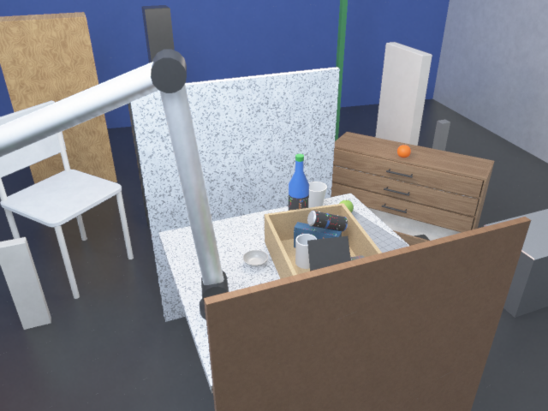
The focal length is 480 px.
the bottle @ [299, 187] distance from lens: 1.71 meters
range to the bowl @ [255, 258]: 1.66 meters
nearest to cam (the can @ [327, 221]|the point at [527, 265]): the can @ [327, 221]
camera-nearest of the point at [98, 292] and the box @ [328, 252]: the box @ [328, 252]
